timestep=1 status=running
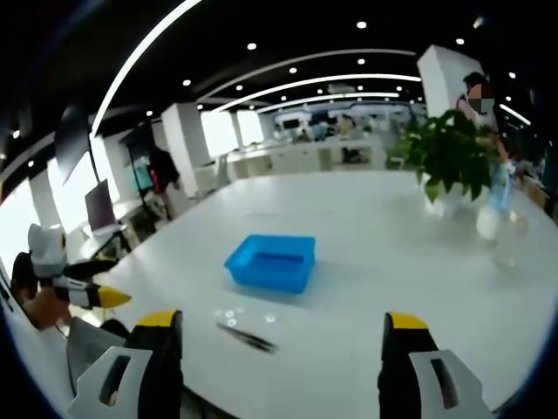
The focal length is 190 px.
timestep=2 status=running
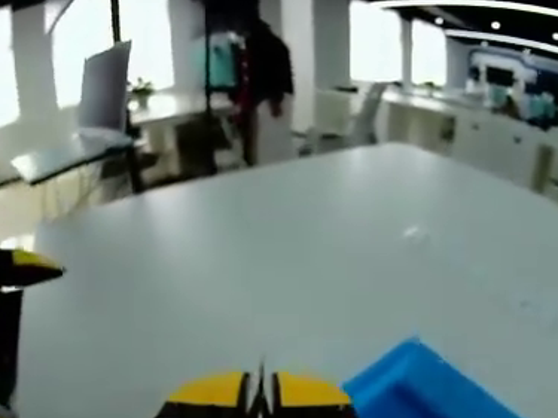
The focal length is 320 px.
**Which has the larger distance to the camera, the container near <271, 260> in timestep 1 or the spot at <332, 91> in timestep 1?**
the spot at <332, 91> in timestep 1

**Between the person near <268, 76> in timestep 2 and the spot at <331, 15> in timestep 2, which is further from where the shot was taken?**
the spot at <331, 15> in timestep 2

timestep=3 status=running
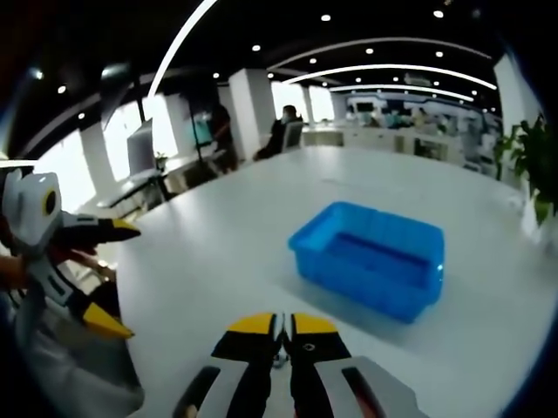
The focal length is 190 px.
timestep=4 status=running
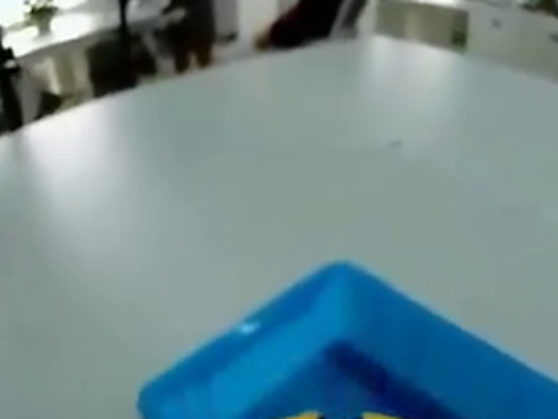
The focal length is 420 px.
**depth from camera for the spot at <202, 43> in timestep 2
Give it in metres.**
1.57 m

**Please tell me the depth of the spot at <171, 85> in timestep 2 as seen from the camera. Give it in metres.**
3.78 m

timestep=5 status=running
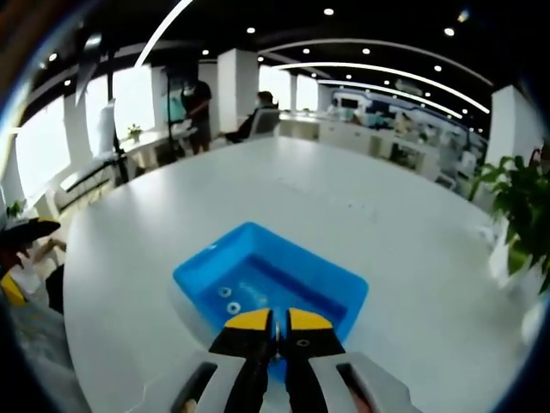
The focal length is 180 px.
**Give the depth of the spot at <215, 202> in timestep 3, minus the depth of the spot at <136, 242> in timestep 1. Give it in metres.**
-1.55 m

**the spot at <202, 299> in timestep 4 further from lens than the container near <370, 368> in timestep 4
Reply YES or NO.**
YES

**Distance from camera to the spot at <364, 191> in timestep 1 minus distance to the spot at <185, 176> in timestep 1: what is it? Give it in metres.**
-2.90 m

